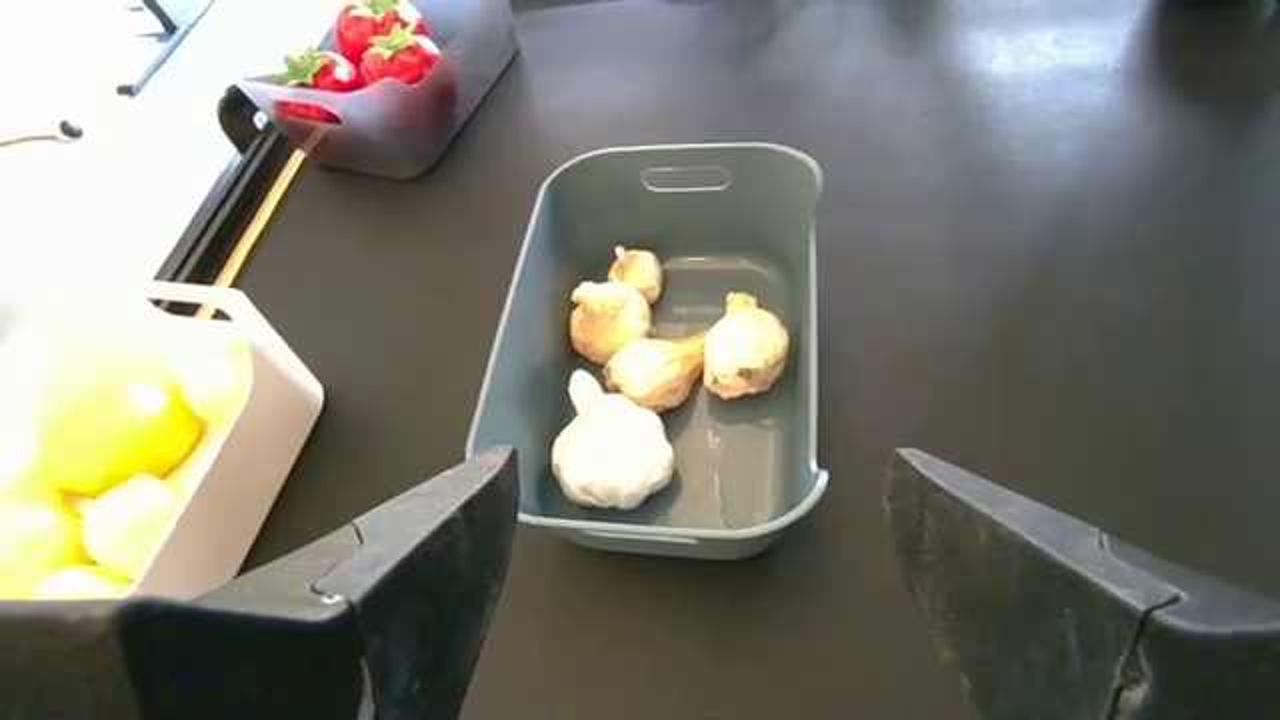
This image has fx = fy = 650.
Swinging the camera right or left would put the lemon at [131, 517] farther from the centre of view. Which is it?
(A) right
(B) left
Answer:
A
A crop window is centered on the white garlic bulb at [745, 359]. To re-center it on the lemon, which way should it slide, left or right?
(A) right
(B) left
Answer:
B
